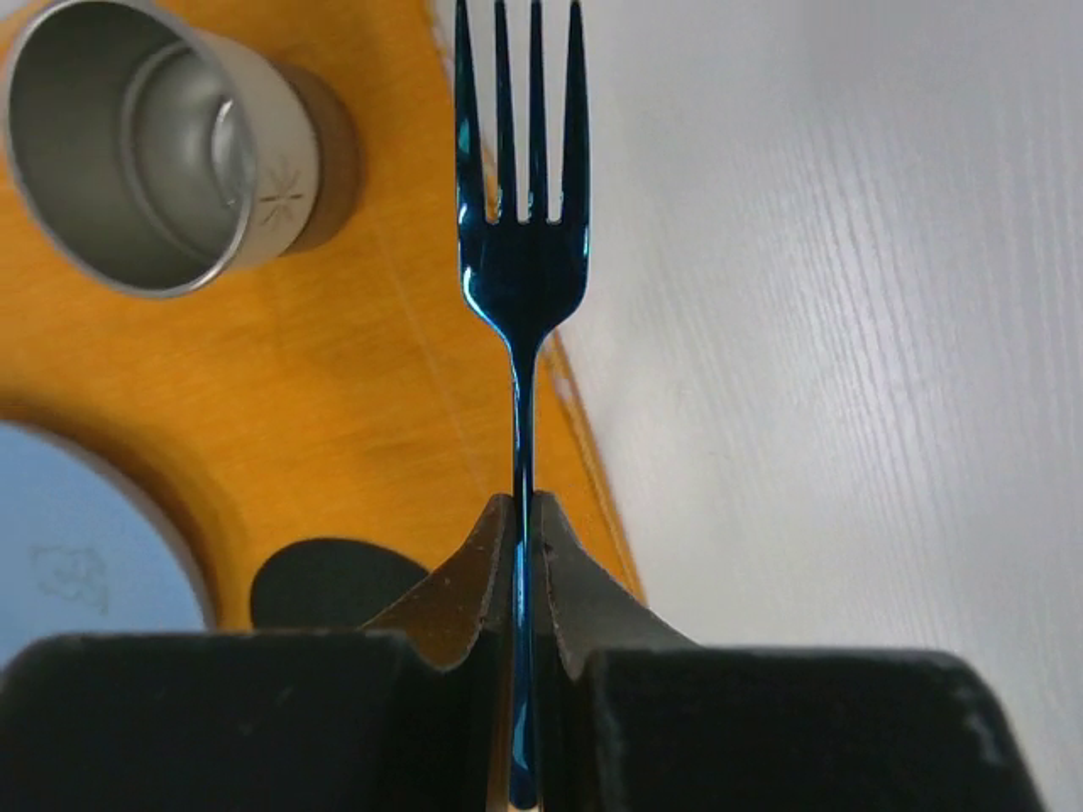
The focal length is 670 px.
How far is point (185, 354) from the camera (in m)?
0.287
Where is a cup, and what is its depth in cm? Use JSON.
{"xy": [171, 159], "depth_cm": 23.1}
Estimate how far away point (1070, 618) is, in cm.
25.7
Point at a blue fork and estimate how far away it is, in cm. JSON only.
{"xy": [520, 266], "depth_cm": 12.9}
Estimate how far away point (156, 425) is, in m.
0.302
